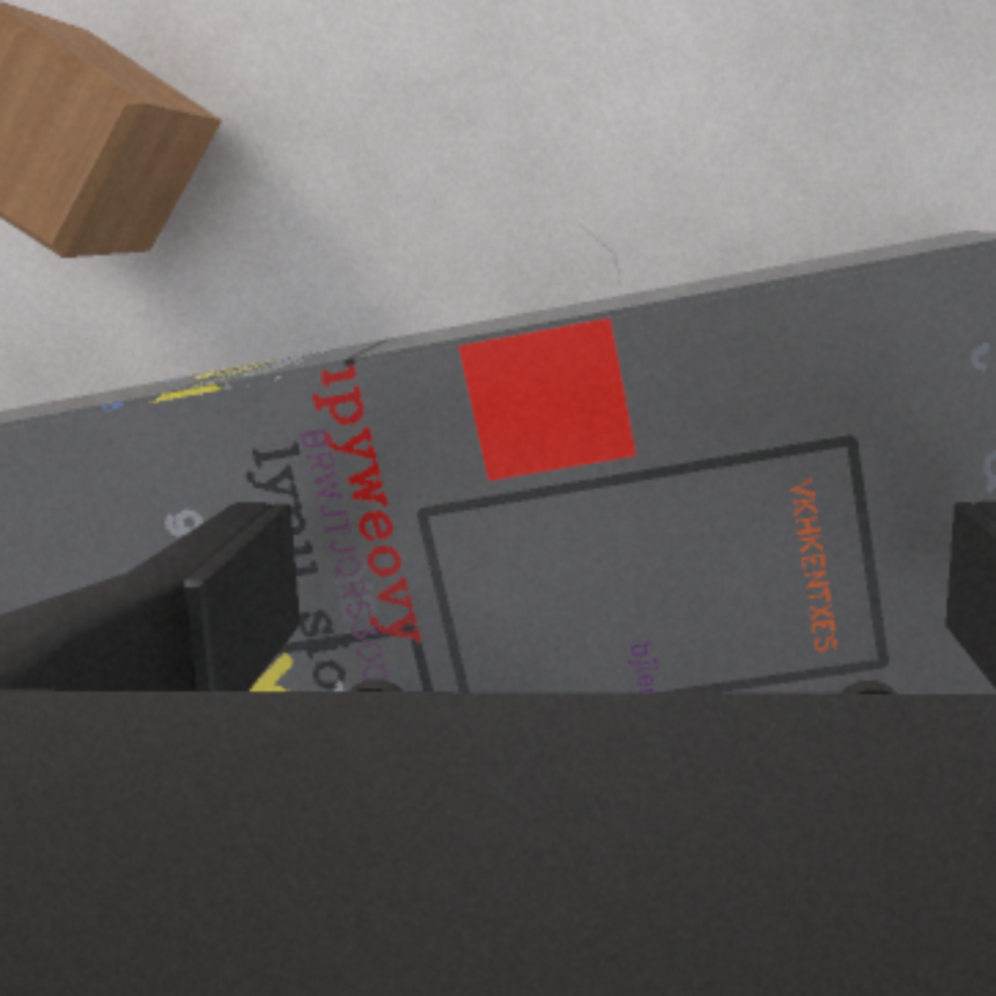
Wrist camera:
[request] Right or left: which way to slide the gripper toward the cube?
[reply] left
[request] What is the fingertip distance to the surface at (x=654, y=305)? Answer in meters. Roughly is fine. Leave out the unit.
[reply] 0.04
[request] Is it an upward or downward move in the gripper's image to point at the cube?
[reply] up
